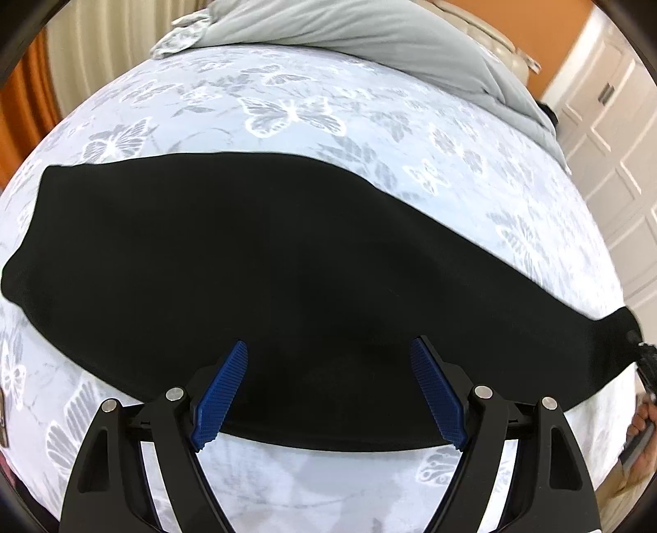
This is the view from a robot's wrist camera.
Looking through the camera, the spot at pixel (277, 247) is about 185 mm away.
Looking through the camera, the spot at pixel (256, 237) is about 185 mm away.
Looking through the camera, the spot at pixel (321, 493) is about 121 mm away.
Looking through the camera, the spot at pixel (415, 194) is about 271 mm away.
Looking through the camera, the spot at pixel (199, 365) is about 138 mm away.
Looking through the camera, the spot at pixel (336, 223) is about 204 mm away.
